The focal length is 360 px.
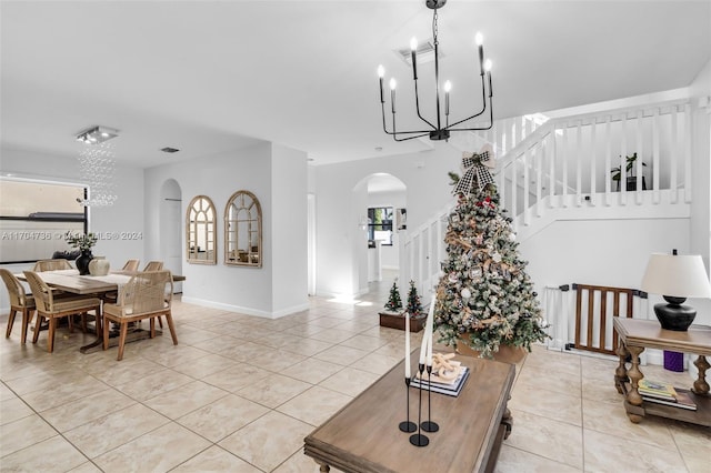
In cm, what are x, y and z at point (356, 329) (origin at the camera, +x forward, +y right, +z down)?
(486, 1, 126)

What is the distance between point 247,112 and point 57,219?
4837mm

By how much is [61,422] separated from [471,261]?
11.2 feet

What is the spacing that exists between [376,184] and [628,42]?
24.3 feet

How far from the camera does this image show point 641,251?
3.59 meters

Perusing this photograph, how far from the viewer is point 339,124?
452cm

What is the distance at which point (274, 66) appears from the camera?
2.91m

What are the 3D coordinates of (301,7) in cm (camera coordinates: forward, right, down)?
(215, -32, -138)

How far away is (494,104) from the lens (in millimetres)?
3822

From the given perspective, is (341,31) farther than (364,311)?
No

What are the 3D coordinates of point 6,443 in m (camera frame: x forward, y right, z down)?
(2.27, -2.22, 1.32)

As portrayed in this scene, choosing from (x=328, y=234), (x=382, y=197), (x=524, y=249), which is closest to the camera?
(x=524, y=249)

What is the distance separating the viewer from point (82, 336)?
14.9 ft

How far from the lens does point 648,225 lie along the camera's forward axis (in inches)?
140

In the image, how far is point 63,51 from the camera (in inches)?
104

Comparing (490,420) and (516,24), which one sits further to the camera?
(516,24)

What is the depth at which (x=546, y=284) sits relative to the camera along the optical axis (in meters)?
4.01

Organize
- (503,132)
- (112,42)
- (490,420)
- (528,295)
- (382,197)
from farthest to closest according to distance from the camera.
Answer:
(382,197)
(503,132)
(528,295)
(112,42)
(490,420)

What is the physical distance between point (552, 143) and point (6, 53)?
5012mm

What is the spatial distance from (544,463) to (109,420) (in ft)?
9.47

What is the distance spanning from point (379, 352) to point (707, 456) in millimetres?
2574

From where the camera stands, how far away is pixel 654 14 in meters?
2.27

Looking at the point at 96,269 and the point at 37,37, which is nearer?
the point at 37,37
